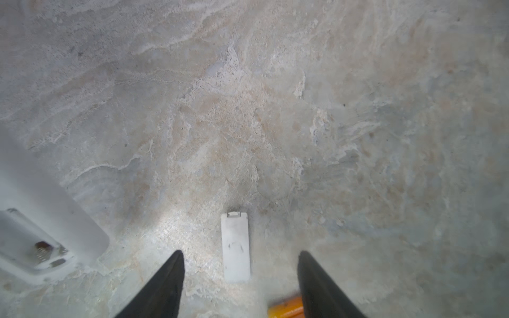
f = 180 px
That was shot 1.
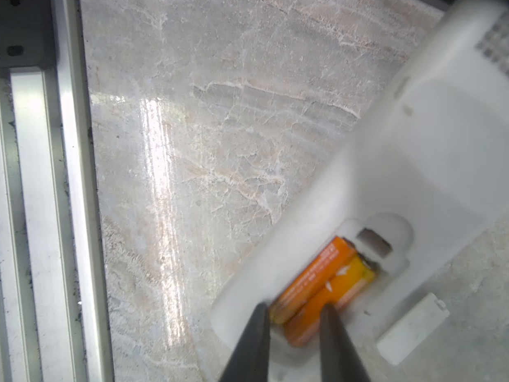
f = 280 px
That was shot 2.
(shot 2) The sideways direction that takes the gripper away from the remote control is left.
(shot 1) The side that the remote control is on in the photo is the left.
